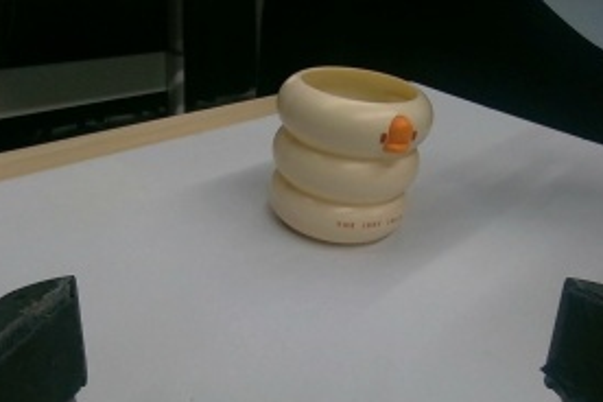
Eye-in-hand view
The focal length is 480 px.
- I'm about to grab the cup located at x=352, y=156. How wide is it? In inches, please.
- 4 in
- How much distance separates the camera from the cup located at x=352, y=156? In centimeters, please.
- 29 cm
